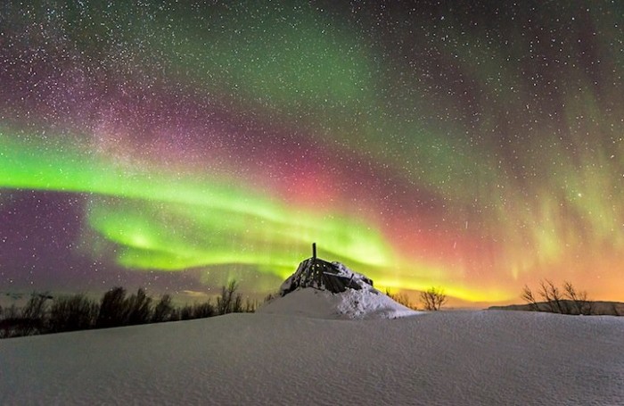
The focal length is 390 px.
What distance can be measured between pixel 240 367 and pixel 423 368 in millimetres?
2557

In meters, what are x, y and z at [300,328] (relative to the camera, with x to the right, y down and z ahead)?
(-0.24, 2.75, 8.52)

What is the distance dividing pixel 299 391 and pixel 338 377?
76 centimetres

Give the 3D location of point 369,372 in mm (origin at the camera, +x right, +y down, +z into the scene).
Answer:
(769, 2264, 5207)

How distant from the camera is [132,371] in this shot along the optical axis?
5.32 m

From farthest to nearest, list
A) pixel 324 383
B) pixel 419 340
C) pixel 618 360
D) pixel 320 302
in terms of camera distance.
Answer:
pixel 320 302, pixel 419 340, pixel 618 360, pixel 324 383

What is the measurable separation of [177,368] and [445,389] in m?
3.55

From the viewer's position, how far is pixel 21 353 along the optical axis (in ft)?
21.8

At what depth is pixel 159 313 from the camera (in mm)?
14008

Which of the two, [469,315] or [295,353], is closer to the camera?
[295,353]

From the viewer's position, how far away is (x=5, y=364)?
19.3ft

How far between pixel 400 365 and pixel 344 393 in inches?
61.4

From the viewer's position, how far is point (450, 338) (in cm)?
743

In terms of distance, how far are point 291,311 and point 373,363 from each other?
17.3ft

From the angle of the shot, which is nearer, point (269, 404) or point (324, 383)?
point (269, 404)

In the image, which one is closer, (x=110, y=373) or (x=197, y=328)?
(x=110, y=373)

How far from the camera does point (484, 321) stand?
898 centimetres

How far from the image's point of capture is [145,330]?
352 inches

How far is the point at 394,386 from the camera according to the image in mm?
4535

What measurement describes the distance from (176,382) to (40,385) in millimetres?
1617

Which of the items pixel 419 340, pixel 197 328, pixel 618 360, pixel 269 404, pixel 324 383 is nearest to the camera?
pixel 269 404

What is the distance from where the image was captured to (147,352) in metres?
6.61

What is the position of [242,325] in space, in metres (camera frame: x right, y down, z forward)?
(-1.60, 2.80, 8.92)
